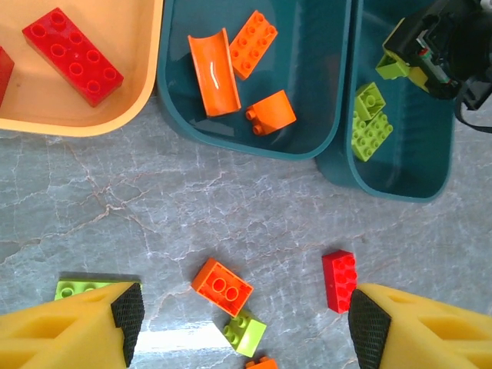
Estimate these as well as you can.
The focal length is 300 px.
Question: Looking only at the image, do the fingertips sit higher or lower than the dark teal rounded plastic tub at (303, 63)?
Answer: Lower

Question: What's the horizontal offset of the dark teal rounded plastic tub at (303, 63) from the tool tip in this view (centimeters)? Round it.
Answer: Right 6 cm

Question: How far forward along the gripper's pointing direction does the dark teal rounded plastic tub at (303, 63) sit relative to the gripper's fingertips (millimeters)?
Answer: Approximately 285 mm

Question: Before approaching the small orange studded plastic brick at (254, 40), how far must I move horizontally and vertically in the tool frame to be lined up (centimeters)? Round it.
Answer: Right 1 cm, up 7 cm

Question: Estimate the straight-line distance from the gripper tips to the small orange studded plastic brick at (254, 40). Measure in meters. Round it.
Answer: Approximately 0.27 m

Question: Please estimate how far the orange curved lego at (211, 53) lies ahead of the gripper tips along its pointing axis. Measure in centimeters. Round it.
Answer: Approximately 21 cm

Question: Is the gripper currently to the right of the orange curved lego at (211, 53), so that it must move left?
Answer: Yes

